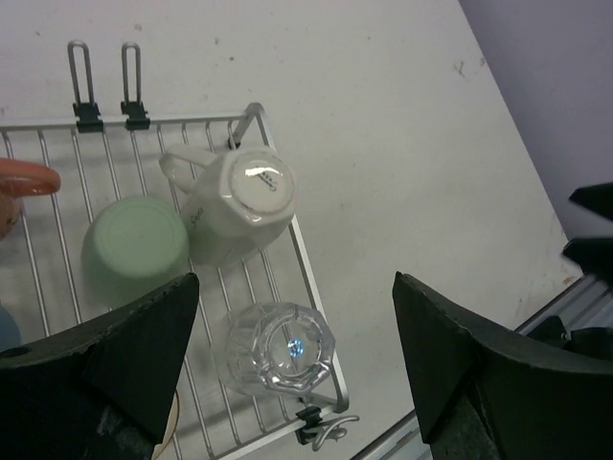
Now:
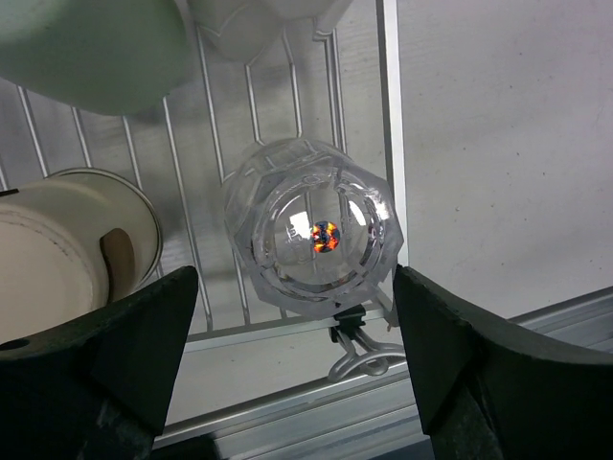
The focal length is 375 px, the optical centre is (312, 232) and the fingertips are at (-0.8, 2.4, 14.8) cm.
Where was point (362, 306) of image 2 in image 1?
[317, 406]
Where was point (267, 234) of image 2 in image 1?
[268, 351]
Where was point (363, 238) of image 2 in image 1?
[314, 346]
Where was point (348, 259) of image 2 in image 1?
[309, 358]
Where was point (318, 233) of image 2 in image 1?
[292, 346]
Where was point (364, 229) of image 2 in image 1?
[314, 342]
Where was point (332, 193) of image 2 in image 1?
[295, 324]
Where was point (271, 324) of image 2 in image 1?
[255, 439]
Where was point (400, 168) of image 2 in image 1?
[320, 304]
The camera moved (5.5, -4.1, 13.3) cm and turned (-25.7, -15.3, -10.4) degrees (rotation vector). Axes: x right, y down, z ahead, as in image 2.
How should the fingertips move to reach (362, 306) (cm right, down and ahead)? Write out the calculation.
Match in image 1: (317, 406)
Lens distortion: small
Without the rotation = (317, 406) rotated by (25.7, 15.3, 10.4) degrees = (400, 236)
Disparity in y = 236 - 306 = -70 px
Pixels from centre = 236 - 232 = 4 px
Depth = (focal length × move down - pixels from centre × move ahead) / disparity = (375 × (-4.1) - 4 × 13.3) / (-70) = (-1537.5 - 53.2) / (-70) = -1590.7 / (-70) = 22.7 cm
Right of the camera = (x - centre x) × depth / focal length = (362 - 312) × 22.7 / 375 = 3.0 cm
Down from the camera = (y - centre y) × depth / focal length = (306 - 232) × 22.7 / 375 = 4.5 cm
From the fingertips = (right, down, depth) - fingertips = (3.0, 4.5, 22.7) - (-0.8, 2.4, 14.8) = (3.8, 2.1, 7.9) cm
Between the fingers? no
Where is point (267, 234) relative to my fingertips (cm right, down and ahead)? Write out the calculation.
Match in image 1: (268, 351)
Lens distortion: small
Without the rotation = (268, 351) rotated by (25.7, 15.3, 10.4) degrees = (365, 178)
Disparity in x = 365 - 267 = 98 px
Pixels from centre = 365 - 312 = 53 px
Depth = (focal length × move right - pixels from centre × move ahead) / disparity = (375 × 5.5 - 53 × 13.3) / 98 = (2062.5 - 704.9) / 98 = 1357.6 / 98 = 13.9 cm
Right of the camera = (x - centre x) × depth / focal length = (267 - 312) × 13.9 / 375 = -1.7 cm
Down from the camera = (y - centre y) × depth / focal length = (234 - 232) × 13.9 / 375 = 0.1 cm
From the fingertips = (right, down, depth) - fingertips = (-1.7, 0.1, 13.9) - (-0.8, 2.4, 14.8) = (-0.9, -2.3, -0.9) cm
Between the fingers? no
